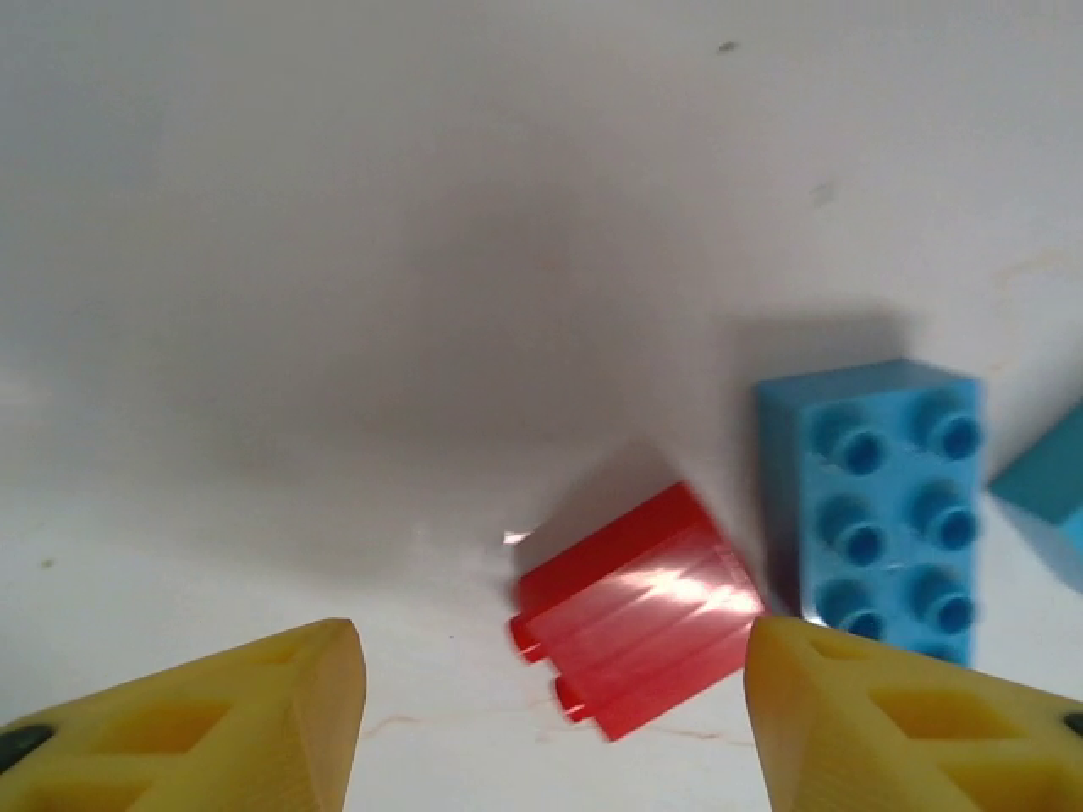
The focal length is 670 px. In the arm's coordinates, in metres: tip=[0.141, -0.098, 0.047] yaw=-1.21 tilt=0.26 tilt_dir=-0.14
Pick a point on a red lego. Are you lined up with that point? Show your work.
Red lego: at (635, 635)
Spot straight below the gripper: (529, 545)
Gap right in the image ≈ 0.018 m
Gap up in the image ≈ -0.012 m
Image right, in the arm's axes = (cos(yaw), sin(yaw)) = (cos(-1.21), sin(-1.21)) = (0.353, -0.936)
Image up, in the arm's axes = (-sin(yaw), cos(yaw)) = (0.936, 0.353)
Move = gap right × image right + gap up × image up = 0.018 × (0.353, -0.936) + (-0.012) × (0.936, 0.353) = (-0.005, -0.021) m
New position = tip + move = (0.141, -0.098) + (-0.005, -0.021) = (0.136, -0.119) m
Length of the move = √((-0.005)² + (-0.021)²) = 0.022 m
Lined up (within 0.02 m)? 0.022 ≥ 0.02, so no
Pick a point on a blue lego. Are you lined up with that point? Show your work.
Blue lego: at (877, 508)
Spot straight below the gripper: (529, 545)
Gap right in the image ≈ 0.057 m
Gap up in the image ≈ 0.012 m
Image right, in the arm's axes = (cos(yaw), sin(yaw)) = (cos(-1.21), sin(-1.21)) = (0.353, -0.936)
Image up, in the arm's axes = (-sin(yaw), cos(yaw)) = (0.936, 0.353)
Move = gap right × image right + gap up × image up = 0.057 × (0.353, -0.936) + 0.012 × (0.936, 0.353) = (0.031, -0.049) m
New position = tip + move = (0.141, -0.098) + (0.031, -0.049) = (0.172, -0.147) m
Length of the move = √(0.031² + (-0.049)²) = 0.058 m
Lined up (within 0.02 m)? 0.058 ≥ 0.02, so no
